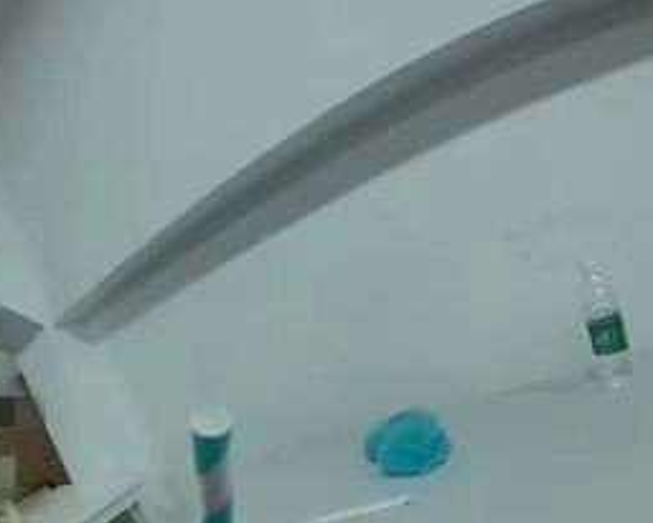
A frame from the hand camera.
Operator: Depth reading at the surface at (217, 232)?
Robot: 1.183 metres
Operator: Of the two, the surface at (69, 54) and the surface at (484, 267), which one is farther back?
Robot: the surface at (69, 54)
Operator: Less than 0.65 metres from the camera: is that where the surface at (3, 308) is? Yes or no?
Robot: no
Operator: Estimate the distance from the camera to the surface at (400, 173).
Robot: 1.010 metres
